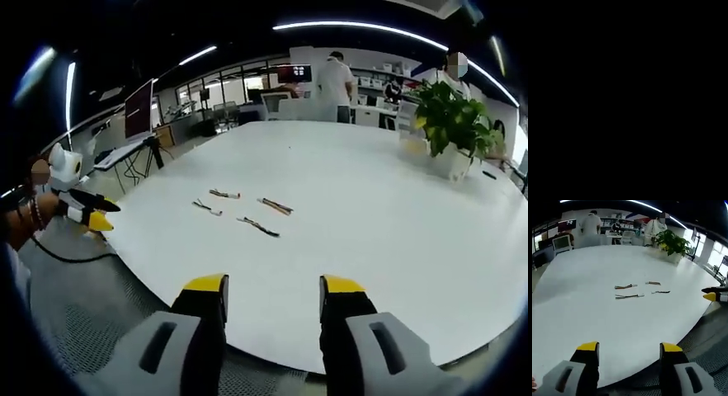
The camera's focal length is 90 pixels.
Which object has the greater depth, the white table located at 580,307 or point 671,290?
Answer: Point 671,290
Along the viewing direction, how far away is point 633,289?
Answer: Approx. 13.5 in
How far away from the viewer does point 624,334 sit?
Answer: Approx. 8.0 in
Depth estimate for point 578,243, please.
Answer: Approx. 33.8 in
If I'm looking through this camera, how far away is point 582,255?
Answer: Approx. 24.3 in
